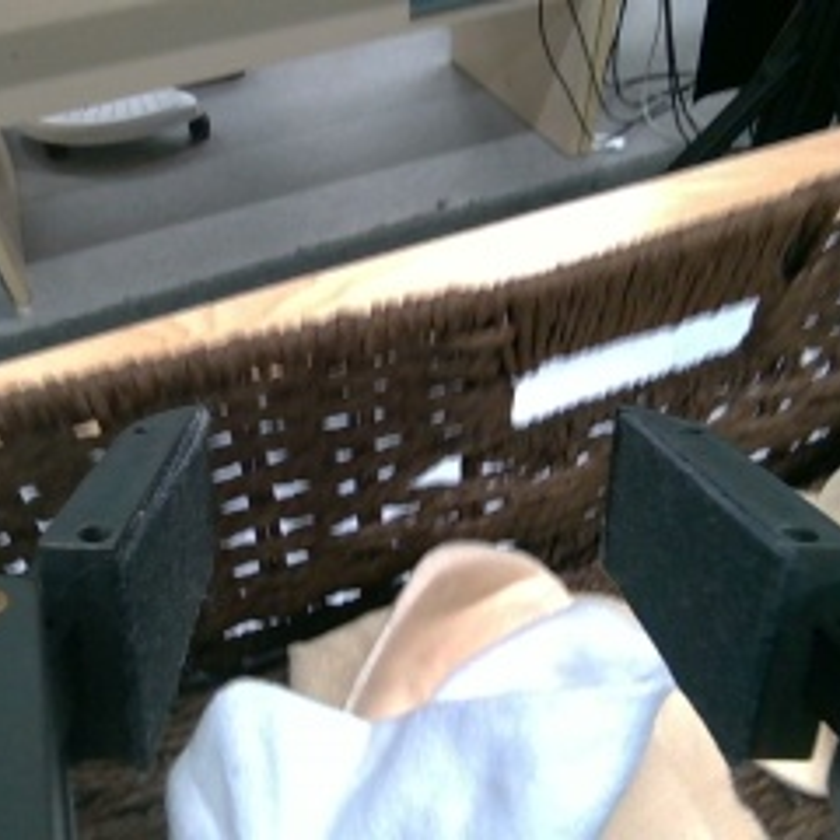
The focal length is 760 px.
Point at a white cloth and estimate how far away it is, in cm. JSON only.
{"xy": [505, 761], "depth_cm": 14.4}
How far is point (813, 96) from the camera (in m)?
1.263
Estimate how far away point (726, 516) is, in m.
0.077
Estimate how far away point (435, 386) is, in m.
0.184
